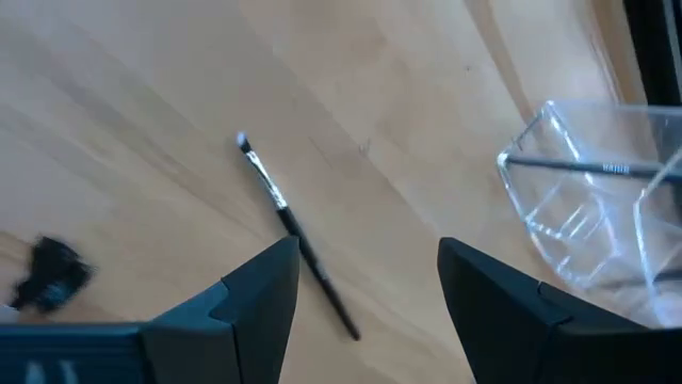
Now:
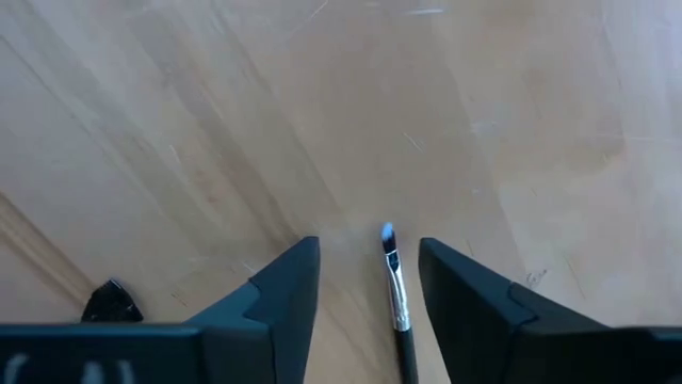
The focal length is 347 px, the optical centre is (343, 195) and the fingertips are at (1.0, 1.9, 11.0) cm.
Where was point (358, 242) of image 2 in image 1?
[222, 151]
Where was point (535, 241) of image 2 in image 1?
[354, 118]
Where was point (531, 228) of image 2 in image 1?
[345, 110]
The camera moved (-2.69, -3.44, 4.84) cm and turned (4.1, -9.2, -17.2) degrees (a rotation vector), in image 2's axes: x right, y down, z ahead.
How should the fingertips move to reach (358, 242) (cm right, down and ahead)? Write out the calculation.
Match in image 1: (222, 151)
Lens distortion: small
With the camera's turn undone = (222, 151) rotated by (-4.1, 9.2, 17.2) degrees = (295, 153)
Parallax in y = 153 - 242 = -89 px
Pixels from centre = 153 - 195 = -42 px
Depth = (focal length × move down - pixels from centre × move ahead) / parallax = (347 × (-3.44) - (-42) × 4.84) / (-89) = (-1193.68 - (-203.28)) / (-89) = -990.4 / (-89) = 11.1 cm
Right of the camera = (x - centre x) × depth / focal length = (358 - 343) × 11.1 / 347 = 0.5 cm
Down from the camera = (y - centre y) × depth / focal length = (242 - 195) × 11.1 / 347 = 1.5 cm
Offset = (right, down, depth) - fingertips = (0.5, 1.5, 11.1) - (1.0, 1.9, 11.0) = (-0.5, -0.4, 0.1) cm
Would closing now pinch that exact spot? yes
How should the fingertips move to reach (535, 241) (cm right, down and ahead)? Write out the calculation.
Match in image 1: (354, 118)
Lens distortion: small
With the camera's turn undone = (354, 118) rotated by (-4.1, 9.2, 17.2) degrees = (428, 157)
Parallax in x = 428 - 535 = -107 px
Pixels from centre = 428 - 343 = 85 px
Depth = (focal length × move right - pixels from centre × move ahead) / parallax = (347 × (-2.69) - 85 × 4.84) / (-107) = (-933.43 - 411.4) / (-107) = -1344.83 / (-107) = 12.6 cm
Right of the camera = (x - centre x) × depth / focal length = (535 - 343) × 12.6 / 347 = 7.0 cm
Down from the camera = (y - centre y) × depth / focal length = (241 - 195) × 12.6 / 347 = 1.7 cm
Offset = (right, down, depth) - fingertips = (7.0, 1.7, 12.6) - (1.0, 1.9, 11.0) = (6.0, -0.2, 1.6) cm
Would closing now pinch that exact spot? no
